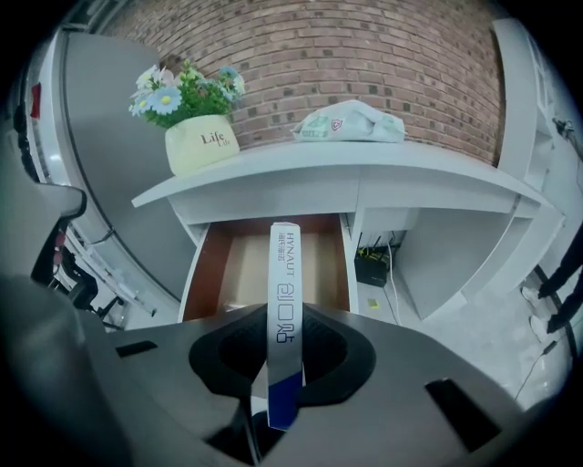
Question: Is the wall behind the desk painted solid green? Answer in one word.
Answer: No

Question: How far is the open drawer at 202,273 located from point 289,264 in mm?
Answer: Estimated: 247 mm.

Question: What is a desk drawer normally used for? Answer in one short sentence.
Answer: It is used for storing small items out of the way.

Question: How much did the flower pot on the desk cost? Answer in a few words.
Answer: Can't tell from the photo.

